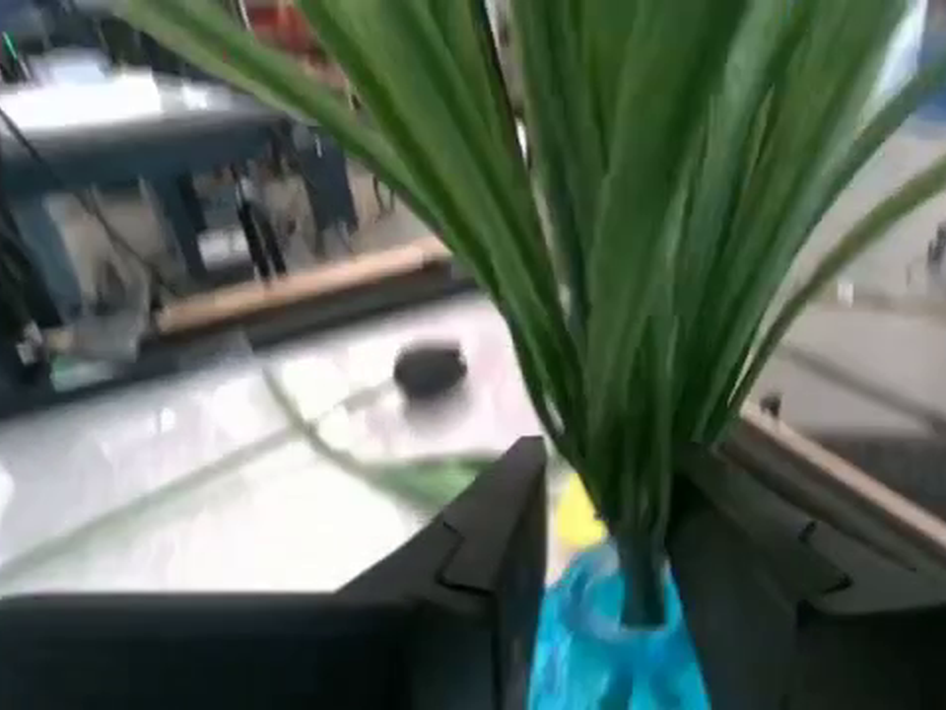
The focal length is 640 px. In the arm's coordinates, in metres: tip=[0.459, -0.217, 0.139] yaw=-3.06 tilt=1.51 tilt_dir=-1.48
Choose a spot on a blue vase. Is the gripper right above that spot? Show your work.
Blue vase: pixel (580, 647)
Going straight down, the gripper lands at: (607, 464)
Offset right in the picture ≈ -0.009 m
Offset up in the picture ≈ 0.003 m
Picture right, in the arm's axes = (cos(yaw), sin(yaw)) = (cos(-3.06), sin(-3.06)) = (-0.997, -0.082)
Picture up, in the arm's axes = (-sin(yaw), cos(yaw)) = (0.082, -0.997)
Move = offset right × picture right + offset up × picture up = -0.009 × (-0.997, -0.082) + 0.003 × (0.082, -0.997) = (0.009, -0.002) m
Goal = tip + move = (0.459, -0.217) + (0.009, -0.002) = (0.468, -0.219) m
Distance to move = √(0.009² + (-0.002)²) = 0.009 m
Lined up (within 0.02 m)? 0.009 < 0.02, so yes
